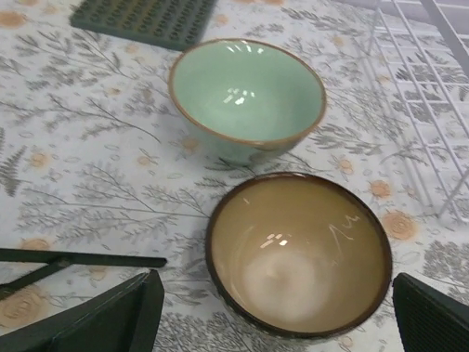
the bowl at pixel [247, 92] forward distance from tips along the approach axis: 225 mm
left or right from the jaws to the bowl at pixel [247, 92]: Left
